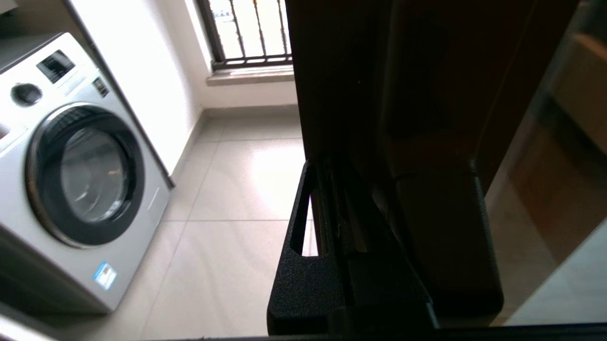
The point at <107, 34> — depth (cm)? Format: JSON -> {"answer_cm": 113.5}
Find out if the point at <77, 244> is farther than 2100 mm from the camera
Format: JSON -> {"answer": false}
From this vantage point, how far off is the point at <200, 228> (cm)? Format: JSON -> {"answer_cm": 138.0}
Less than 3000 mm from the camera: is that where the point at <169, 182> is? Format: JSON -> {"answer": true}
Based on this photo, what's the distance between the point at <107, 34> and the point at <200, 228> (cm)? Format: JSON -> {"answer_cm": 85.2}
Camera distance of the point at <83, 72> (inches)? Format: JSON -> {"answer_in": 39.2}
